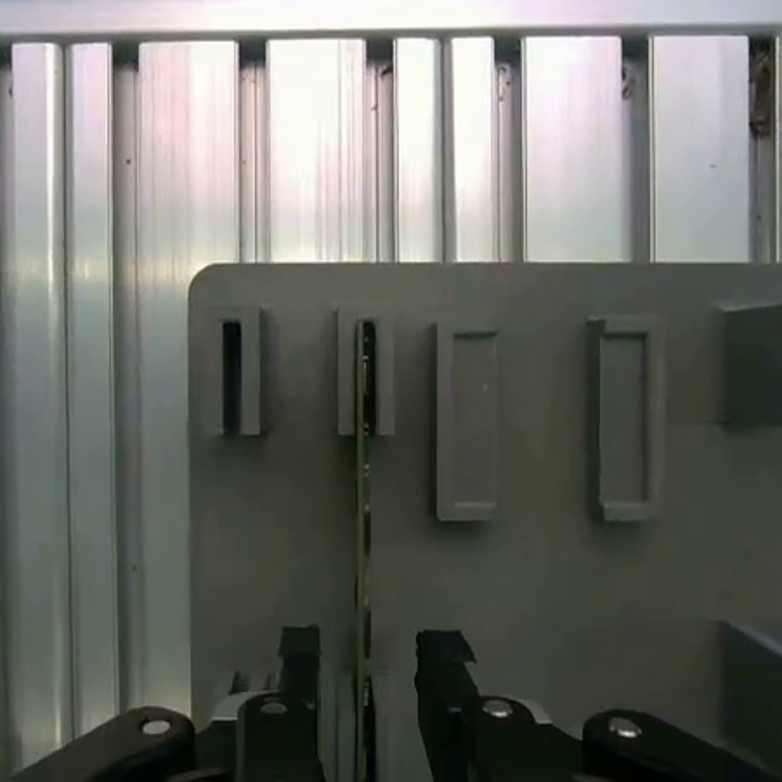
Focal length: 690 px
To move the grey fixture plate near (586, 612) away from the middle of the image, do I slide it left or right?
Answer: right
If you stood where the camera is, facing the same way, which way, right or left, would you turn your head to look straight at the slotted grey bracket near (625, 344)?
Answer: right
